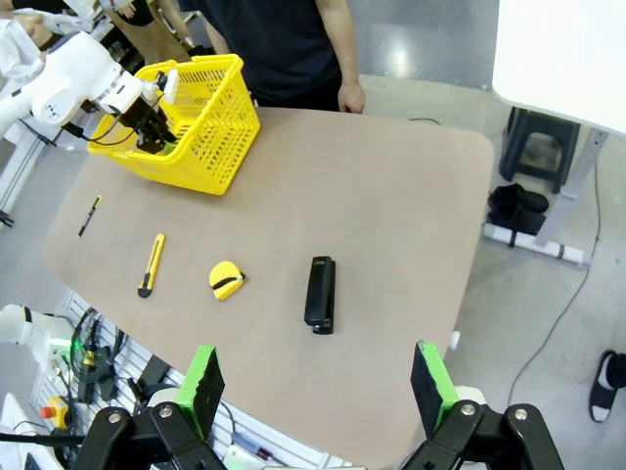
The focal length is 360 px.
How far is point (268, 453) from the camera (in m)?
0.611
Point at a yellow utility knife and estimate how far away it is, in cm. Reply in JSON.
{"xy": [147, 286], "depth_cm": 68.5}
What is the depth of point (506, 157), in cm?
138.1
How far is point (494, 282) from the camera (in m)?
1.343
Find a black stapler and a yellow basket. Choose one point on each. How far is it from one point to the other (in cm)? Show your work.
Black stapler: at (320, 294), depth ≈ 52.5 cm
Yellow basket: at (213, 124), depth ≈ 60.8 cm
Gap in the image plane ≈ 35.0 cm
Depth gap = 60.8 − 52.5 = 8.3 cm
Straight-line distance = √(gap in the image plane² + depth gap²) = √(35.0² + 8.3²) = 36.0 cm
